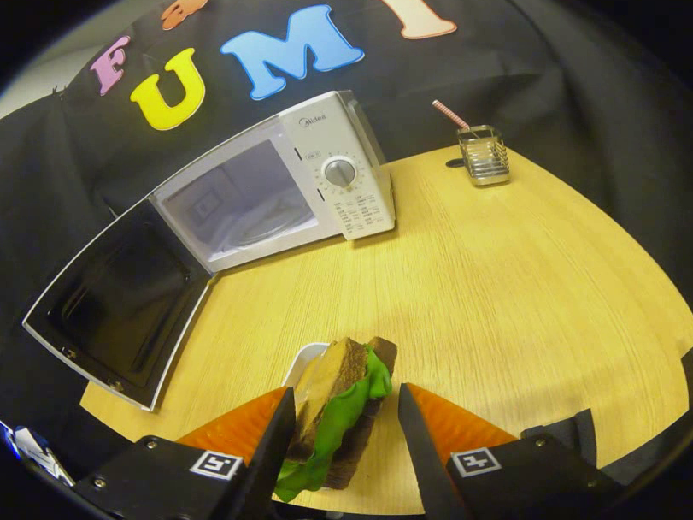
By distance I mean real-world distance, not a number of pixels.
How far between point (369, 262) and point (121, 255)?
1.289ft

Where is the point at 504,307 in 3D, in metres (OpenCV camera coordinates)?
(0.153, 0.050, 0.237)

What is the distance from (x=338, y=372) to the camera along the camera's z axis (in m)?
0.132

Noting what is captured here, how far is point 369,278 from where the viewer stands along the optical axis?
0.357 m

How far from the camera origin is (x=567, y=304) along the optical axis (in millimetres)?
204

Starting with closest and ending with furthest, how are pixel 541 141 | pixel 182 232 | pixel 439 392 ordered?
pixel 439 392
pixel 182 232
pixel 541 141

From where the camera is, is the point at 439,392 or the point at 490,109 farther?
the point at 490,109

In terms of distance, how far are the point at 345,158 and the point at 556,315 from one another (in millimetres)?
311

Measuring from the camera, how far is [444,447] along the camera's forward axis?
73 mm

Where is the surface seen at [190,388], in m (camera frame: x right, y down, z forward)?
(-0.220, 0.202, 0.308)

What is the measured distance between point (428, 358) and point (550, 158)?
0.704 m

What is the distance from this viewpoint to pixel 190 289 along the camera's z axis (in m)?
0.471

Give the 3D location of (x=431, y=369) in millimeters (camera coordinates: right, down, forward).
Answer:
(74, 109, 218)

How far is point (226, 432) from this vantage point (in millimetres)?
83

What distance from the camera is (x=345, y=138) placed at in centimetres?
31.4

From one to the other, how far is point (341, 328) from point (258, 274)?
23.1cm

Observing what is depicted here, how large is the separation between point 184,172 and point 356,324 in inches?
14.55

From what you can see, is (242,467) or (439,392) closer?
(242,467)

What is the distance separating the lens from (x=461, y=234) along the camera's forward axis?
35.9cm

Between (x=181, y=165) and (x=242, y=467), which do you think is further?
(x=181, y=165)

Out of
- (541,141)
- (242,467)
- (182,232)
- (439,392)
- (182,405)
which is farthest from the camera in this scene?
(541,141)

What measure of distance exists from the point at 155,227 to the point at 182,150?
1.722ft

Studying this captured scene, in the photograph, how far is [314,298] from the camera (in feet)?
1.202
